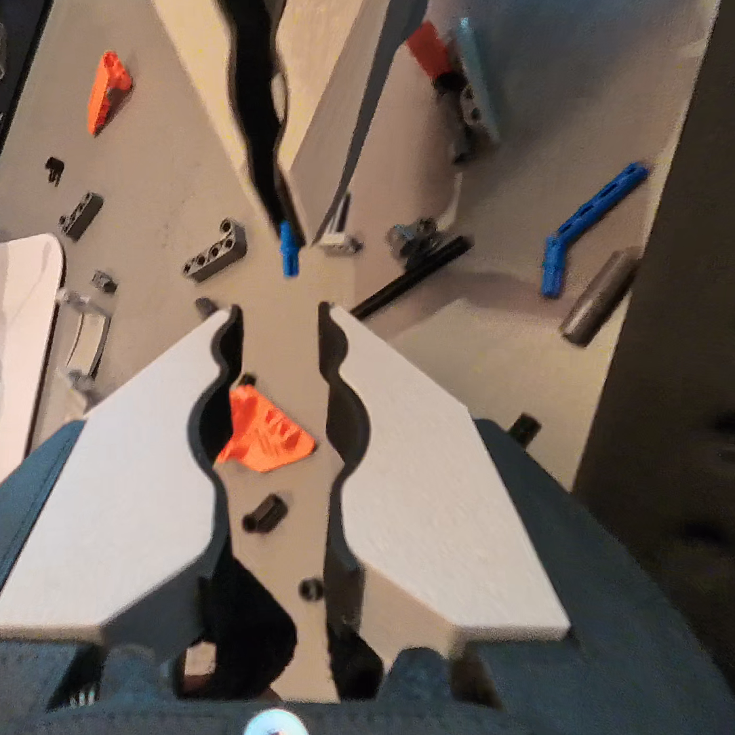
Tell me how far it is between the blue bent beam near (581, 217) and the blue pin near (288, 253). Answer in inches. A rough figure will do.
approximately 3 in
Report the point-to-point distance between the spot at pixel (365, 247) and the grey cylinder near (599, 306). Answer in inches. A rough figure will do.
approximately 3 in
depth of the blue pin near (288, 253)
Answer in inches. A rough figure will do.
approximately 6 in
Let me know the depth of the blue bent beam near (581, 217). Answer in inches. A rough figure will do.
approximately 6 in
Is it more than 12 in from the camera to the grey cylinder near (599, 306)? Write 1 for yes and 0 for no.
0
